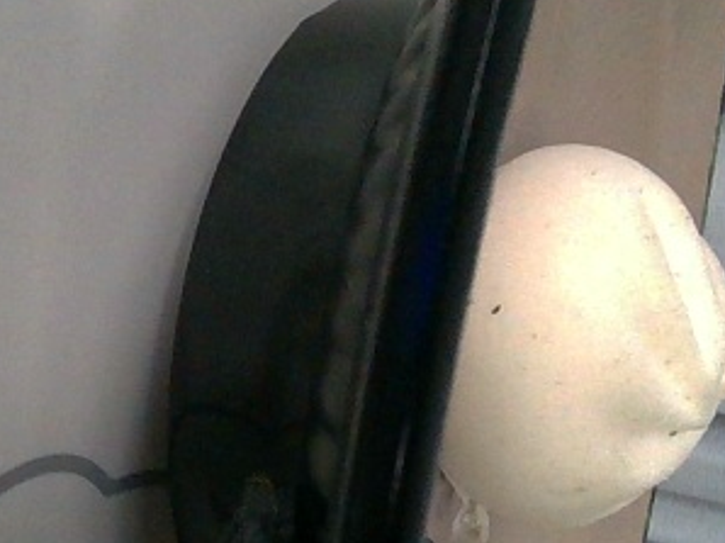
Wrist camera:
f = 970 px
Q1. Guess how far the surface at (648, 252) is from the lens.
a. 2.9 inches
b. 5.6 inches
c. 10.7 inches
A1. b

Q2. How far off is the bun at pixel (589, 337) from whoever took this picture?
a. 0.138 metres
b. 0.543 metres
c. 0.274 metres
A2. a

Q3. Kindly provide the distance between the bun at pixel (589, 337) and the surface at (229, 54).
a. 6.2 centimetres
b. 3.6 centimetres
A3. a

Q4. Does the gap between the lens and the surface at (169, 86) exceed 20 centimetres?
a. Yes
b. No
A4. b

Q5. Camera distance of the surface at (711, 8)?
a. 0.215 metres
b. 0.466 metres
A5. a

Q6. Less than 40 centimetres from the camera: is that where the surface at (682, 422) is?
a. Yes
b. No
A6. a

